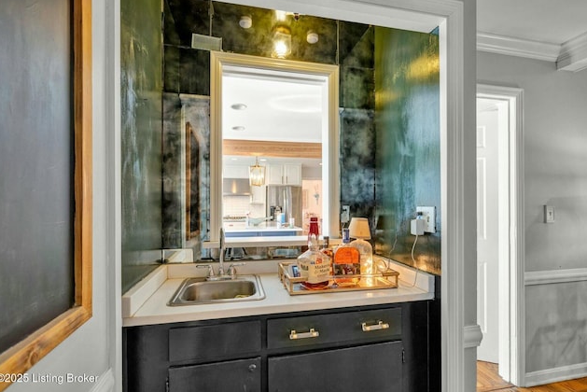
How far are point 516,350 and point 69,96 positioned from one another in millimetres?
2955

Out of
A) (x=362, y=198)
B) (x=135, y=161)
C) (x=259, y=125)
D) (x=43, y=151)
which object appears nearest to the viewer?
(x=43, y=151)

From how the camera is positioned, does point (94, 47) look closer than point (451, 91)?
Yes

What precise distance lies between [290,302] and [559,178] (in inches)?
93.1

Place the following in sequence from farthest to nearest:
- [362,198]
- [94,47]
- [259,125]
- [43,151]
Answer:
[259,125], [362,198], [94,47], [43,151]

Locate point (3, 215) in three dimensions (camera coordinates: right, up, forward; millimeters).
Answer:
(-506, -33, 508)

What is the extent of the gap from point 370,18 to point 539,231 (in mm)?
2051

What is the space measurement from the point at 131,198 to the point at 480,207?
8.49 feet

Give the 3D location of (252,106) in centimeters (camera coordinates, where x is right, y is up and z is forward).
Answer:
(-56, 121, 397)

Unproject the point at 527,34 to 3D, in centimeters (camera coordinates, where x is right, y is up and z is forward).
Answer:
(165, 114, 206)

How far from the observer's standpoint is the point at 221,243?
5.40ft

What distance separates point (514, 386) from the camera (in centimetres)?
217

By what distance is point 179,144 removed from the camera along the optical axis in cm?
172

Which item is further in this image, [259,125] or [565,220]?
[259,125]

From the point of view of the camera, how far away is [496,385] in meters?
2.20

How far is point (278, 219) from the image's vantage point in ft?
19.9

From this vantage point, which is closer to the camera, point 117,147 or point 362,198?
point 117,147

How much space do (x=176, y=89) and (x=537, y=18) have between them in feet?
7.59

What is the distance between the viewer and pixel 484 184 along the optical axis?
2450 millimetres

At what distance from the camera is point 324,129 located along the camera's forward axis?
1.99 metres

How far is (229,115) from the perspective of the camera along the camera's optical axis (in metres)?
4.38

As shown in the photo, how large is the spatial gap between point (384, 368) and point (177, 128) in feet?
5.45

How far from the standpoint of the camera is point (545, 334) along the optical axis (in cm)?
221
